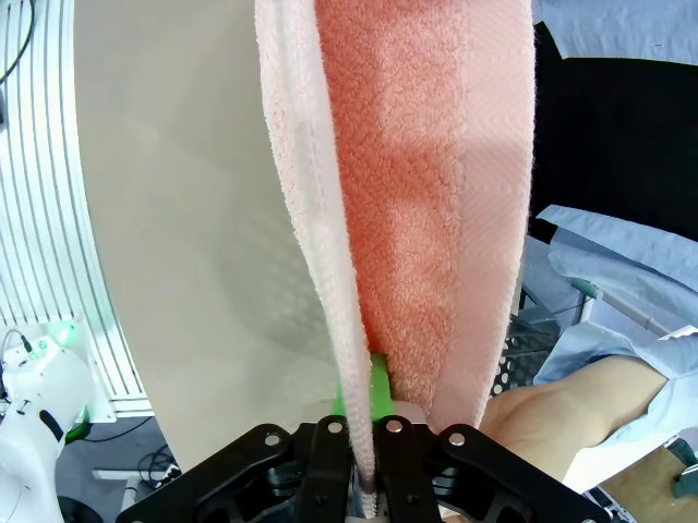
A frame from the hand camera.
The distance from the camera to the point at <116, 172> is 403 mm.
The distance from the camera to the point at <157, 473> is 1675 mm.
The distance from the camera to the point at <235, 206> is 451 mm.
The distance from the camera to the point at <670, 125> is 303 mm.
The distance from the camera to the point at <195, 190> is 433 mm.
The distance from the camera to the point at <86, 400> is 604 mm.
